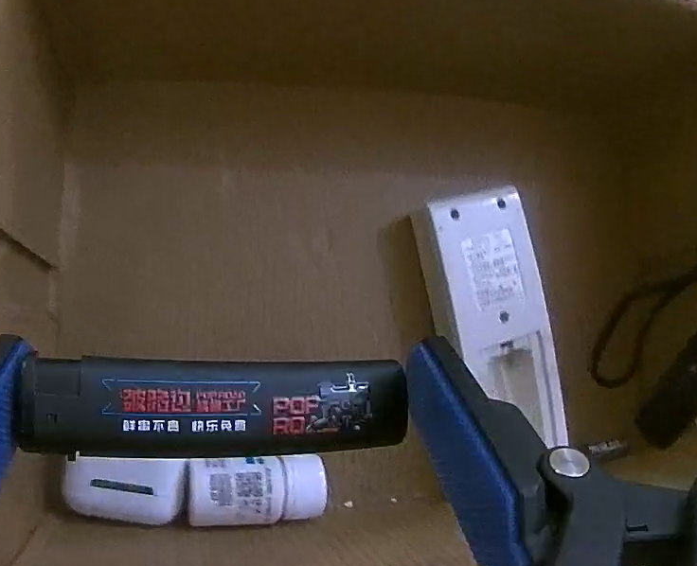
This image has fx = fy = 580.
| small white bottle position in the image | (257, 488) |
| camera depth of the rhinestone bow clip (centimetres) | No rhinestone bow clip visible |
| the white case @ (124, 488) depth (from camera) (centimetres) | 18.1 |
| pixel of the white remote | (493, 299) |
